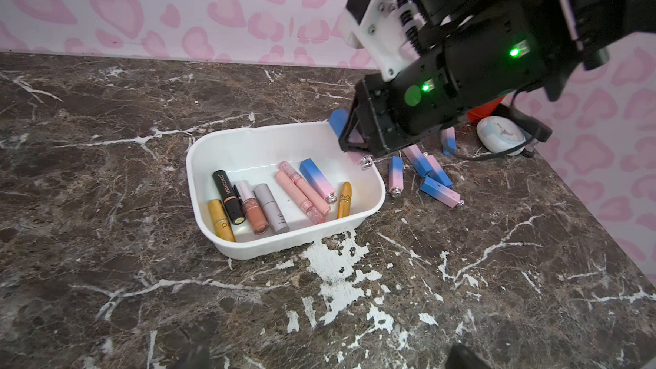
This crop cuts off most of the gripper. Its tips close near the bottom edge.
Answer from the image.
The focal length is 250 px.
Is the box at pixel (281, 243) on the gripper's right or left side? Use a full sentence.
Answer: The box at pixel (281, 243) is positioned to the gripper's left.
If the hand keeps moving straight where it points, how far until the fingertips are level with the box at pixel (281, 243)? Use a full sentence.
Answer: Projected onto the approach axis, the distance from the fingertips to the box at pixel (281, 243) comes to 19 cm.
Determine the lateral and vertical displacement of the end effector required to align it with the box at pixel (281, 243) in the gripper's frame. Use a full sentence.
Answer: Aligning the claw with the box at pixel (281, 243) in the gripper frame takes 6 cm to the left and 8 cm down.
